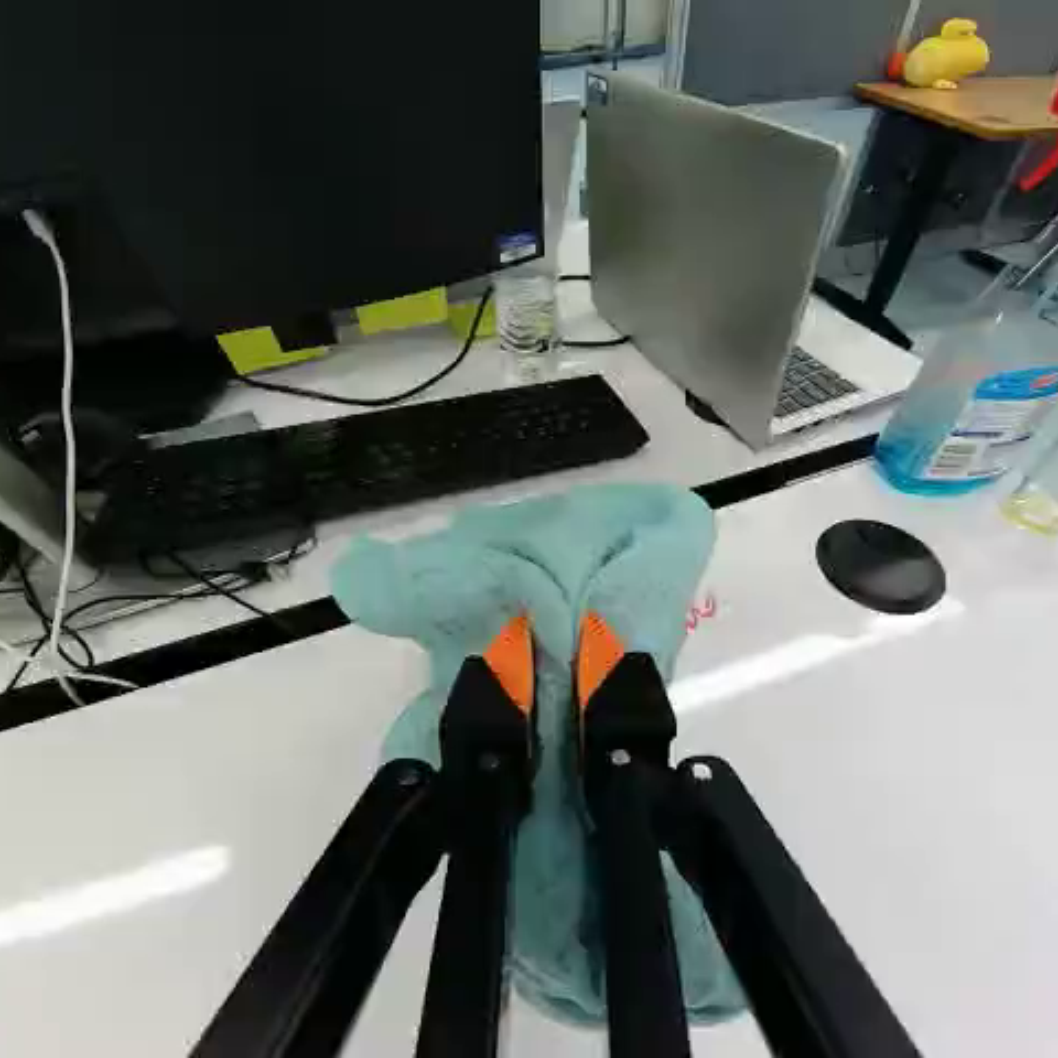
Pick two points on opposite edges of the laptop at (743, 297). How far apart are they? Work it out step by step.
Actual size ≈ 28.0 cm
Endpoints: (671, 94), (791, 430)
Size in the image = √((791 − 671)² + (430 − 94)²) = 357 px
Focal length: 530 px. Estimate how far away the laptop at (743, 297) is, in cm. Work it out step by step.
Distance = focal length × actual size / size in the image = 530 × 28.0 / 357 = 41.6 cm
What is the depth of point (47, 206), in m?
0.282
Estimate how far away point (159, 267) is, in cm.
32.3
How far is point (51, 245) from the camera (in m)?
0.299
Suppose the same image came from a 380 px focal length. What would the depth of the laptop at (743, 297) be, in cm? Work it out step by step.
Distance = focal length × actual size / size in the image = 380 × 28.0 / 357 = 29.8 cm
